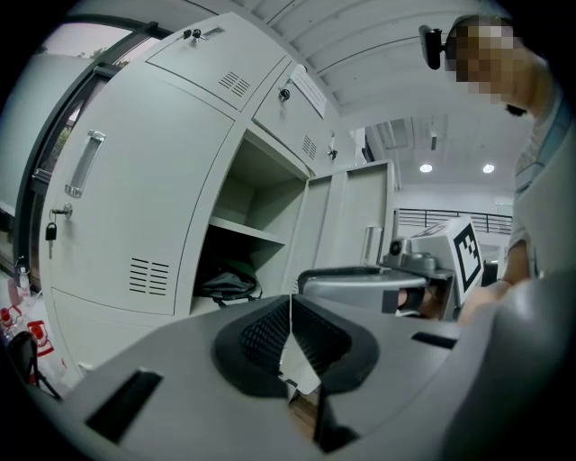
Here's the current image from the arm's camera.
1. Estimate how far from the lens the surface at (x=380, y=167) is. Give it in mm. Digits only.
257
2. Estimate, in the real 3D scene, the distance from the surface at (x=388, y=204) to the surface at (x=310, y=138). Give it in mm. Digits only.
348
3. At what distance from the camera does the surface at (x=359, y=152) appear, in mm? Digits only.
827
4. Tell me how far it is between the surface at (x=359, y=152) and the surface at (x=380, y=167). Give it in mm. Digits only.
765
